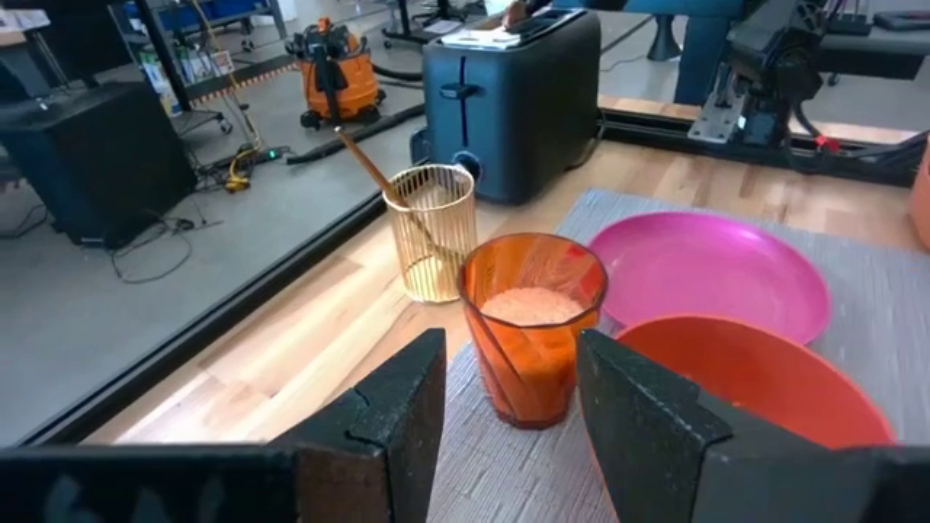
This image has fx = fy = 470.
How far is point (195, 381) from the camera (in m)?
0.38
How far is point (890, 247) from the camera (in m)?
0.46
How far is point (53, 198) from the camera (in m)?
2.08
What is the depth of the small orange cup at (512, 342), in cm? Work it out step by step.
True span ~ 11.5 cm
Endpoints: (493, 401), (549, 236)
Span in pixels = sqrt((549 - 493)**2 + (401 - 236)**2) = 174 px
Distance from the camera = focal length * true span / span in pixels = 470 * 11.5 / 174 = 31.1 cm
